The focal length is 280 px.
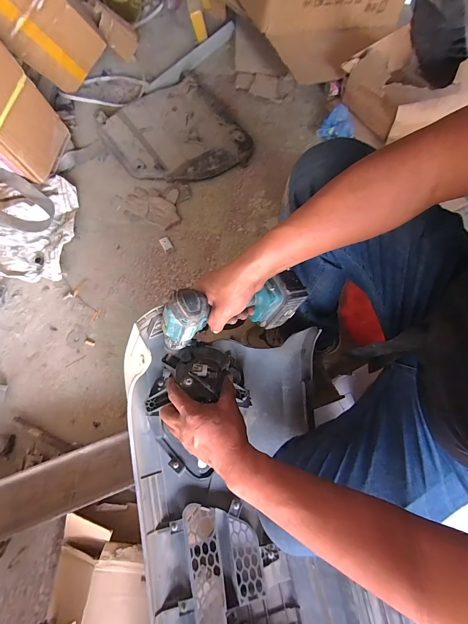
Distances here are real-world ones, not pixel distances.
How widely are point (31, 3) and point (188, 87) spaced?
19.98 inches

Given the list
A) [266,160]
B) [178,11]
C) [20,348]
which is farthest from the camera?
[178,11]

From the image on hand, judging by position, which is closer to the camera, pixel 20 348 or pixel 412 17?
pixel 20 348

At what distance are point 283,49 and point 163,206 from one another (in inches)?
35.70

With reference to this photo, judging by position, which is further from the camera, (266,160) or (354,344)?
(266,160)

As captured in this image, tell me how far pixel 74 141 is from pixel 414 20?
4.248 ft

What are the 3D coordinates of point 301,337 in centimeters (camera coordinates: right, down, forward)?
(14.5, 5.5, 59.3)

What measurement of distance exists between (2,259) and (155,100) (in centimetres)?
80.5

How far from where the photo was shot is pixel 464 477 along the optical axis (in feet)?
1.37

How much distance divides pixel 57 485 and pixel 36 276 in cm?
58.9

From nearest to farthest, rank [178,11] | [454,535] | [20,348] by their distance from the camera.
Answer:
[454,535]
[20,348]
[178,11]

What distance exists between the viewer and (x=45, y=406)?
2.432 ft

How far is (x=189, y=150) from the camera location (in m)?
1.03

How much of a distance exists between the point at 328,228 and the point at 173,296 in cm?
22.8

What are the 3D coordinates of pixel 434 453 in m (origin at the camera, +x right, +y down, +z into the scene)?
(0.297, 0.209, 0.408)

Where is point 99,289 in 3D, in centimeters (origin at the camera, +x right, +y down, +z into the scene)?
(-41.8, -7.0, 85.5)

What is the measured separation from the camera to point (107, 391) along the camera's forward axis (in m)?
0.77

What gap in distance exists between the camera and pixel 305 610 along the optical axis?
22.93 inches

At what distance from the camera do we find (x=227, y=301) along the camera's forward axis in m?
0.40

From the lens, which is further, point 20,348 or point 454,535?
point 20,348

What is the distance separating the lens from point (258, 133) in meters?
1.06

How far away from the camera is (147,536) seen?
1.897 ft

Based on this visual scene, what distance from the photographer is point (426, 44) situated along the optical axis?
99.5 cm
